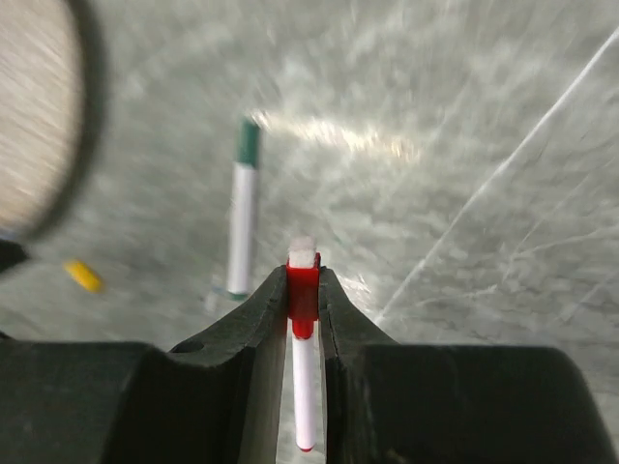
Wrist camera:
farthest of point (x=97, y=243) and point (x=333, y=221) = point (x=97, y=243)
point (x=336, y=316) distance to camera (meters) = 0.095
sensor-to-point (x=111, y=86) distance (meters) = 0.308
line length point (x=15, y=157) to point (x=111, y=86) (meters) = 0.123
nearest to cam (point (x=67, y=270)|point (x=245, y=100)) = point (x=245, y=100)
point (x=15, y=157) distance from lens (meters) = 0.343
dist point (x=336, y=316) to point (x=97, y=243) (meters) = 0.296
